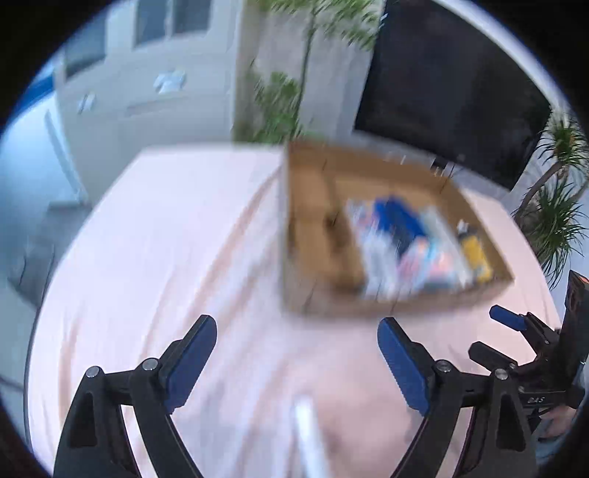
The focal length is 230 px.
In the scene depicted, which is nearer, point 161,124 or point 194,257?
point 194,257

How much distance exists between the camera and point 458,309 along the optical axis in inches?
13.16

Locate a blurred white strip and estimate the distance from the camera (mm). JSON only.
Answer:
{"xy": [309, 434], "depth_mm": 199}

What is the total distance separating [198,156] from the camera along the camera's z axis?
503 millimetres

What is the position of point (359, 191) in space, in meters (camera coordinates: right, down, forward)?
(0.144, -0.128, 0.476)

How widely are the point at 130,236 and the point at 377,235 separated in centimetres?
42.3

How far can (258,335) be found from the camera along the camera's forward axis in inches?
10.74

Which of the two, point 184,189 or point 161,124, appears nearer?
point 184,189

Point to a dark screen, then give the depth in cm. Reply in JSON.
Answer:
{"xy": [453, 85], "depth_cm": 53.3}

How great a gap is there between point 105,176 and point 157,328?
0.856 metres

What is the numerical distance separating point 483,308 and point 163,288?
59.0cm

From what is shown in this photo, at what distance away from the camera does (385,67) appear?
22.03 inches

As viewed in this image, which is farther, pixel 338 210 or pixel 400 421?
pixel 338 210

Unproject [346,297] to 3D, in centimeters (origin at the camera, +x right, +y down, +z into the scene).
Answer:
(6.3, 5.8, 26.5)

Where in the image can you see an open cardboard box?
(317, 235)

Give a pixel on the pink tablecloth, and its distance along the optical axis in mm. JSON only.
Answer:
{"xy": [166, 257], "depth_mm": 319}

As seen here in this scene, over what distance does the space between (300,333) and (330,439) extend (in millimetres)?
150

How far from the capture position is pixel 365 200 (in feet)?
1.521

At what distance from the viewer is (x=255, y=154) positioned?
0.536m

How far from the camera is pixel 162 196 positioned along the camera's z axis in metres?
0.401

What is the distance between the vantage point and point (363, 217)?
37.2 centimetres
